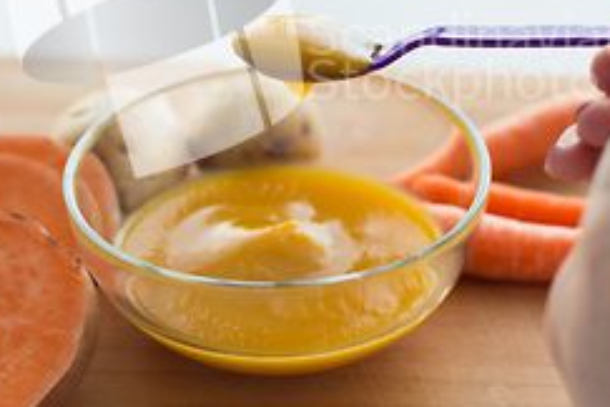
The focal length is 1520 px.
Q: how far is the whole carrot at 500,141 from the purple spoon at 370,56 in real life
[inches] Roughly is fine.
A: ~4 inches
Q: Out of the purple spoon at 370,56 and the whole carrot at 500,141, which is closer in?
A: the purple spoon
